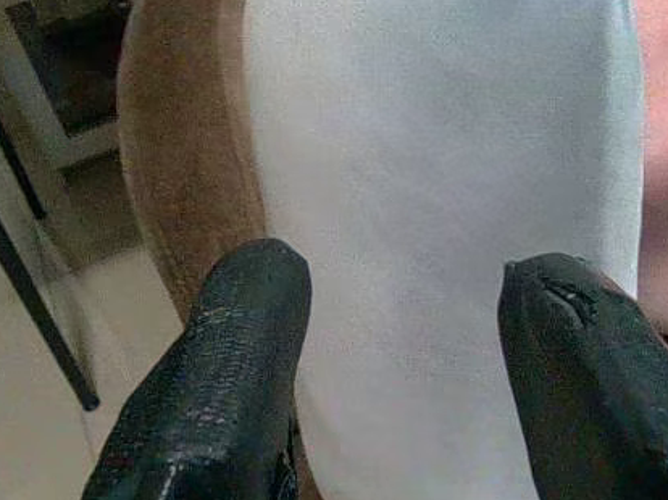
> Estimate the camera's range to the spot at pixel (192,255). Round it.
18 in.
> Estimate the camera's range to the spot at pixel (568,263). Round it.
4 in.
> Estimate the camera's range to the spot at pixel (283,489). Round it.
3 in.
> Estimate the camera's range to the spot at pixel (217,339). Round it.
3 in.
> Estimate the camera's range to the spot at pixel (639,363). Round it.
3 in.
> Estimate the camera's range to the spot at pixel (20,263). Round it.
32 in.
